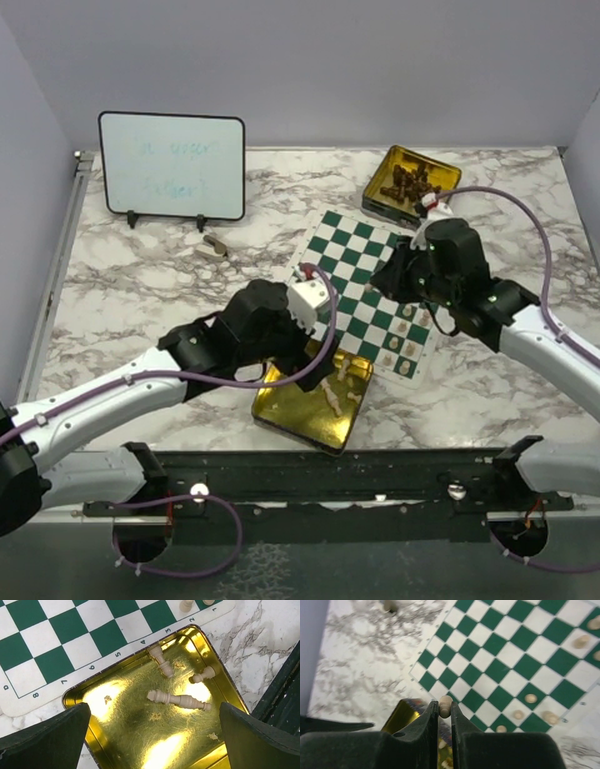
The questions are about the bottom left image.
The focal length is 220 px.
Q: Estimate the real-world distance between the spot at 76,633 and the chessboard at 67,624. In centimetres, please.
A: approx 1.6 cm
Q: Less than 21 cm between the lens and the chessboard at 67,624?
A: no
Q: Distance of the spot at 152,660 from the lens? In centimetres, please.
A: Its depth is about 28.3 cm.
